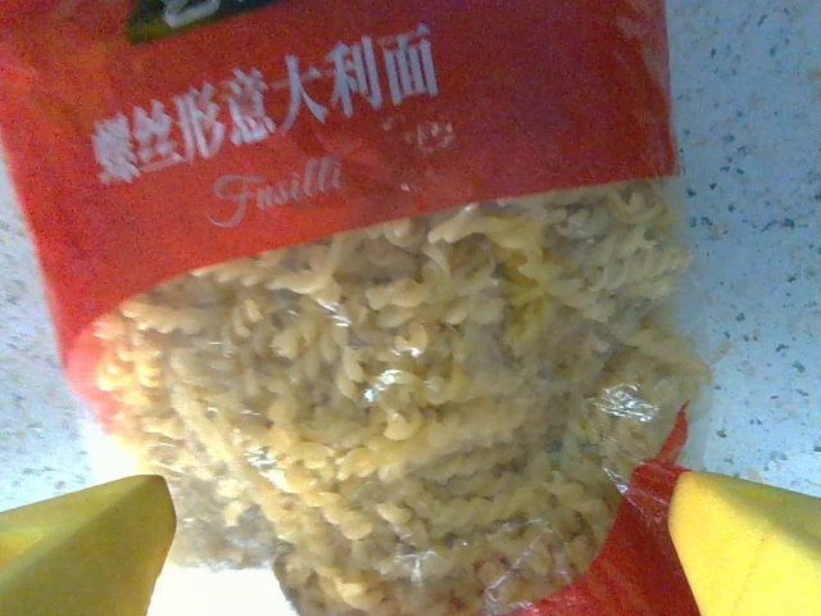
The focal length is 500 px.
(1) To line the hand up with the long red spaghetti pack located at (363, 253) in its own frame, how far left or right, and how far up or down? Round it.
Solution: 1 cm left / 4 cm up
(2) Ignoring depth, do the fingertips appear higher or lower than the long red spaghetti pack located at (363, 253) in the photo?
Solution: lower
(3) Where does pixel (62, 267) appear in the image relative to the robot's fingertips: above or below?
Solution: above
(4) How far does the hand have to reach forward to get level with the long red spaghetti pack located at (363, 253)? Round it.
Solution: 3 cm
